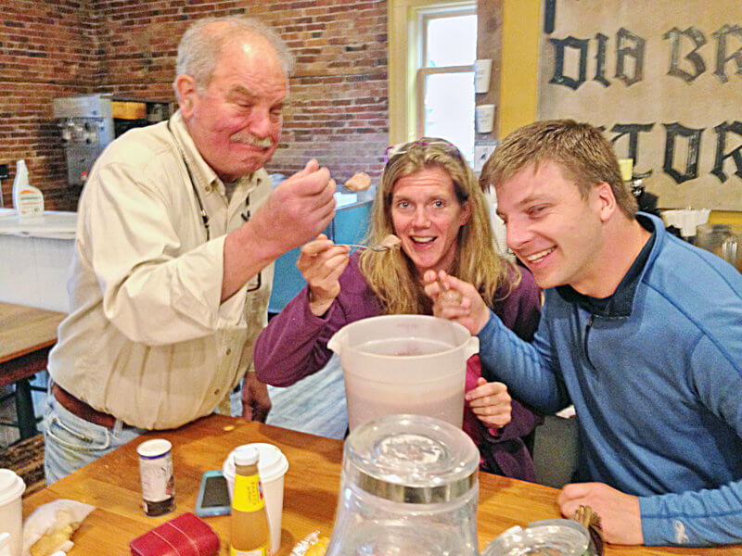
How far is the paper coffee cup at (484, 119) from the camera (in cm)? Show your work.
Opposite edges: (485, 104), (485, 133)
Physical size across the line of sight ≈ 16.9 cm
Size in pixels = 133 - 104 = 29 px
Focal length ≈ 590 px
Depth = focal length × physical size / size in pixels = 590 × 16.9 / 29 = 343.8 cm
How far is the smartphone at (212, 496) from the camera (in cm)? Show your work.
Opposite edges: (212, 470), (212, 517)
Physical size across the line of sight ≈ 9.2 cm
Size in pixels = 517 - 470 = 47 px
Depth = focal length × physical size / size in pixels = 590 × 9.2 / 47 = 115.5 cm
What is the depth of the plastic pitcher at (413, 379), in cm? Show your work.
Opposite edges: (328, 347), (479, 347)
Physical size across the line of sight ≈ 27.1 cm
Size in pixels = 479 - 328 = 151 px
Depth = focal length × physical size / size in pixels = 590 × 27.1 / 151 = 105.9 cm
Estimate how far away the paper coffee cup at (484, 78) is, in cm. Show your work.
Opposite edges: (483, 59), (483, 93)
Physical size across the line of sight ≈ 19.6 cm
Size in pixels = 93 - 59 = 34 px
Depth = focal length × physical size / size in pixels = 590 × 19.6 / 34 = 340.1 cm
